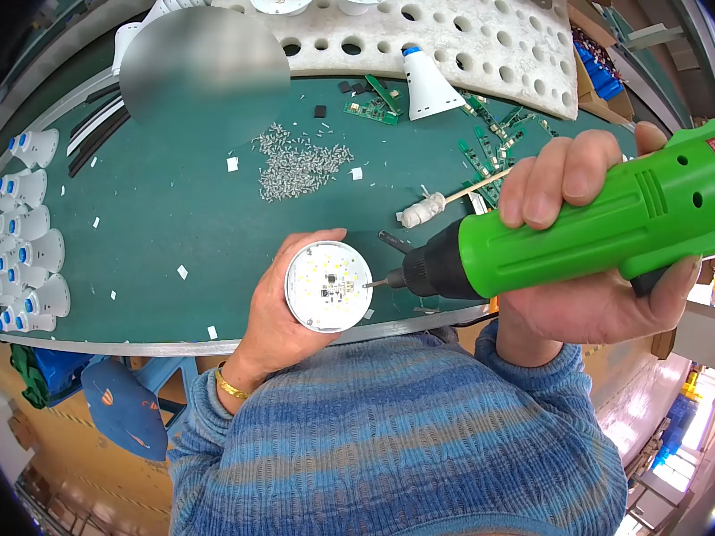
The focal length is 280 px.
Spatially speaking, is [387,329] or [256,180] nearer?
[256,180]

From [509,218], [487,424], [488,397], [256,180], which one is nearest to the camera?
[509,218]

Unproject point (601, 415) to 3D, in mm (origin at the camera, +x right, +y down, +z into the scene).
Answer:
(2925, 1817, 1950)

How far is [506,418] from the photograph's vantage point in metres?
0.162

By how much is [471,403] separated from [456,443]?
3.6cm

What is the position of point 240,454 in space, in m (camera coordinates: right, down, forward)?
(-0.089, 0.137, 0.155)

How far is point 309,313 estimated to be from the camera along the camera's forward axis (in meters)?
0.199

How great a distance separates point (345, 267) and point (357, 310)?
0.112ft

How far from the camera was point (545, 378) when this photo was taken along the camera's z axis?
19.9 cm

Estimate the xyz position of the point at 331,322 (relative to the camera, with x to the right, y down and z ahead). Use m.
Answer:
(-0.020, 0.041, 0.205)

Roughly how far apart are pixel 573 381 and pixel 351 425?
0.723 feet

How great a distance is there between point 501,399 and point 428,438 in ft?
0.234

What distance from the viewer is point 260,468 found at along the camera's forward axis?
0.142m

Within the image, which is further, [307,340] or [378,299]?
[378,299]

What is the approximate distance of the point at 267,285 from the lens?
20.6 cm

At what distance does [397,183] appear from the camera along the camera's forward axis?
0.303 metres

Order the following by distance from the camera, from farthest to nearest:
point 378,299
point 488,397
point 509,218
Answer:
point 378,299, point 488,397, point 509,218

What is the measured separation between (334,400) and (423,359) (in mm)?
86

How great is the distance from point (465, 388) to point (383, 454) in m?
0.083

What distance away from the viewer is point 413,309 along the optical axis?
0.325 meters

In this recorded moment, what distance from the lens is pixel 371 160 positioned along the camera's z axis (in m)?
0.295

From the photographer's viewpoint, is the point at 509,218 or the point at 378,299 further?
the point at 378,299

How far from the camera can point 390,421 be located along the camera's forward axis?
17.2 centimetres
